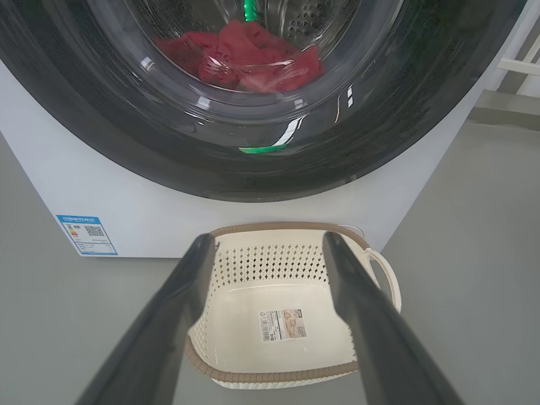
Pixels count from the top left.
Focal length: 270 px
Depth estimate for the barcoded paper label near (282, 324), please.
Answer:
about 496 millimetres
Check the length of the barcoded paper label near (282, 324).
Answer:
about 80 millimetres
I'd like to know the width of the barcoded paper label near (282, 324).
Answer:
about 51 millimetres
